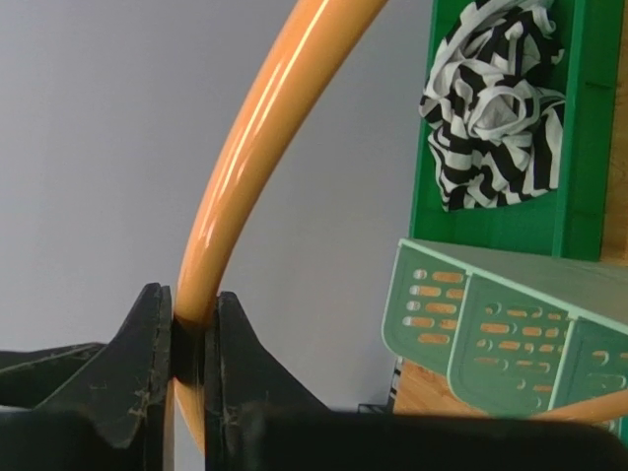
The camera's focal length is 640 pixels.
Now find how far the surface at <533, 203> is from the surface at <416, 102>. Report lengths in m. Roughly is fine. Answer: About 0.28 meters.
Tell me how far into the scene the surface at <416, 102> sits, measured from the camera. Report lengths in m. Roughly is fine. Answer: About 0.97 meters.
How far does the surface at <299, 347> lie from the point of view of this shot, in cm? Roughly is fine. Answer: About 97 centimeters.
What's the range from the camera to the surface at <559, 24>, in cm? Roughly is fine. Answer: About 74 centimeters.
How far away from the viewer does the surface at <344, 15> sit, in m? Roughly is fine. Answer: About 0.07 meters.
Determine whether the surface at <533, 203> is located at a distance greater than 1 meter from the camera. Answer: Nope.
